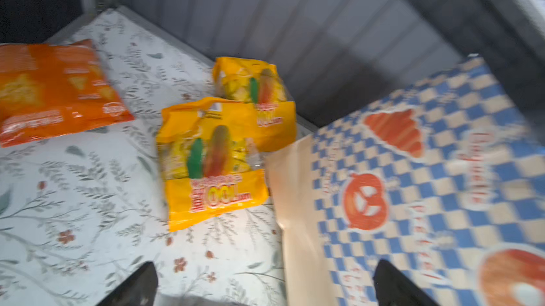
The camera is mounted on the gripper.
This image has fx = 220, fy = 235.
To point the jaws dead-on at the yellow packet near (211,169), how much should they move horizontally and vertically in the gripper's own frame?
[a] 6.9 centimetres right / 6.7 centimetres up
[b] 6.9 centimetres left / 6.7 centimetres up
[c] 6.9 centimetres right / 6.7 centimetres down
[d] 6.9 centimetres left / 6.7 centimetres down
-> [d] 6.9 centimetres left / 6.7 centimetres down
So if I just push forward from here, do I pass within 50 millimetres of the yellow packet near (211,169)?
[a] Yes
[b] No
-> [b] No
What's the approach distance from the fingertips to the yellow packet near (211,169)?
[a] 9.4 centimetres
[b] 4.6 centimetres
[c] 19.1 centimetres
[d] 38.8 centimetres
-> [c] 19.1 centimetres
